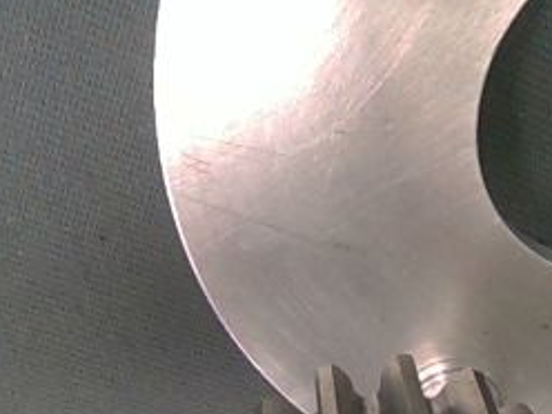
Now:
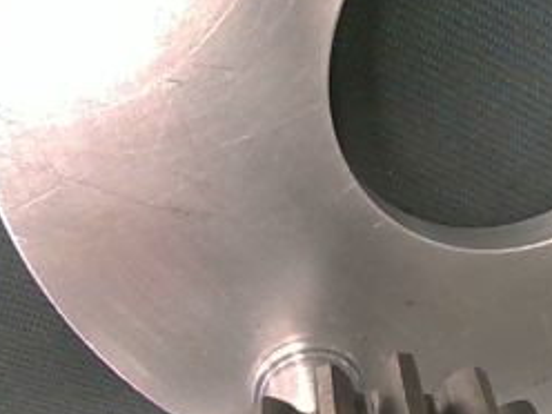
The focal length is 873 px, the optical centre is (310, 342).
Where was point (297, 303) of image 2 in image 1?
[442, 327]
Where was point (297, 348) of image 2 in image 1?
[440, 368]
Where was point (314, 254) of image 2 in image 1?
[460, 283]
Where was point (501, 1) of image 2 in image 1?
out of view
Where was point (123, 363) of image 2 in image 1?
[285, 383]
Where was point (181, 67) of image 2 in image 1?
[348, 121]
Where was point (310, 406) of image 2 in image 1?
out of view
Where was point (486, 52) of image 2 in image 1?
out of view
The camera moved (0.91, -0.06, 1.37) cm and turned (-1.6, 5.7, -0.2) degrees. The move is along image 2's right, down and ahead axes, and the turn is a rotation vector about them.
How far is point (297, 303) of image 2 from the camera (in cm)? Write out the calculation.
In image 1: (442, 327)
Lens distortion: small
With the camera's turn undone = (442, 327) rotated by (1.6, -5.7, 0.2) degrees = (354, 303)
Disparity in x = 354 - 297 = 57 px
Pixels from centre = 354 - 310 = 44 px
Depth = (focal length × move right - pixels from centre × move ahead) / disparity = (873 × 0.91 - 44 × 1.37) / 57 = (794.43 - 60.28) / 57 = 734.15 / 57 = 12.9 cm
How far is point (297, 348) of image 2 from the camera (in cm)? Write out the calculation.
In image 1: (440, 368)
Lens distortion: small
With the camera's turn undone = (440, 368) rotated by (1.6, -5.7, 0.2) degrees = (352, 344)
Disparity in x = 352 - 297 = 55 px
Pixels from centre = 352 - 310 = 42 px
Depth = (focal length × move right - pixels from centre × move ahead) / disparity = (873 × 0.91 - 42 × 1.37) / 55 = (794.43 - 57.54) / 55 = 736.89 / 55 = 13.4 cm
